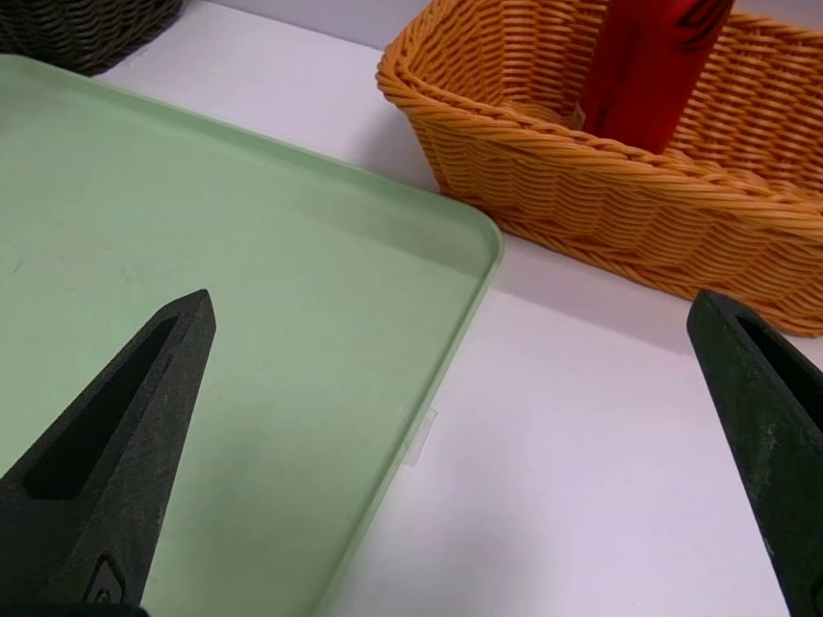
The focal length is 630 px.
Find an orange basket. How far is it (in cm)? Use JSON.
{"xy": [798, 172], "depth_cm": 38.6}
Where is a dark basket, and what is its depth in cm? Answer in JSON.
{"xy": [71, 26], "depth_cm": 39.7}
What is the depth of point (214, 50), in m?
0.471
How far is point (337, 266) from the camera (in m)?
0.327
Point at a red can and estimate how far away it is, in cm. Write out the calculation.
Location: (665, 21)
Edge pixels: (600, 35), (699, 73)
Size in the image = √((699 − 600)² + (73 − 35)²) = 106 px
Real size ≈ 5.2 cm
Depth = focal length × real size / size in the image = 630 × 5.2 / 106 = 30.9 cm
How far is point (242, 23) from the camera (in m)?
0.503
